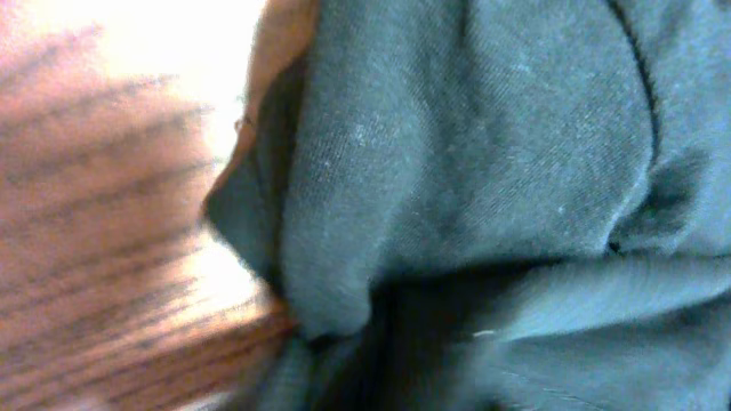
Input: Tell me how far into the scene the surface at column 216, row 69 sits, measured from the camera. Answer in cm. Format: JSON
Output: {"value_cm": 7.8}
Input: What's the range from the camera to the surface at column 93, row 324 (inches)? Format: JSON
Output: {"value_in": 3.0}
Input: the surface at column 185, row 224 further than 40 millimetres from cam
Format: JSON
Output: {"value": true}
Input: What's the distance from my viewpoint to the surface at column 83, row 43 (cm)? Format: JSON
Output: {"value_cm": 6.8}
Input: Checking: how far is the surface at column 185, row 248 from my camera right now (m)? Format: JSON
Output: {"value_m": 0.081}
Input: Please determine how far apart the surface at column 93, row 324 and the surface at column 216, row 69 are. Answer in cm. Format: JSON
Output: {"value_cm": 5.9}
